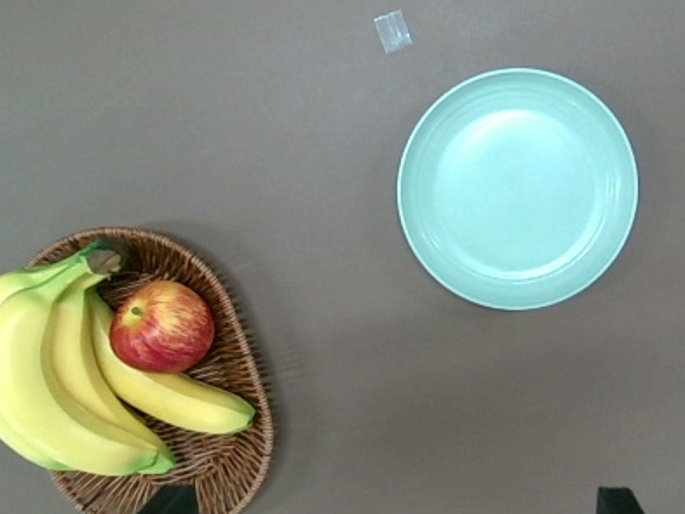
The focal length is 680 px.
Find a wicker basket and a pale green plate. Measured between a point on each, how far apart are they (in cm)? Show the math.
Wicker basket: at (234, 448), depth ≈ 59.0 cm
Pale green plate: at (520, 187), depth ≈ 57.3 cm
Difference across the image ≈ 33.7 cm
Depth difference = 59.0 − 57.3 = 1.7 cm
Distance = √(difference across the image² + depth difference²) = √(33.7² + 1.7²) = 33.7 cm
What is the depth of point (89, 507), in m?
0.580
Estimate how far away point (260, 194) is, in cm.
57.8
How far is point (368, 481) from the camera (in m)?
0.612
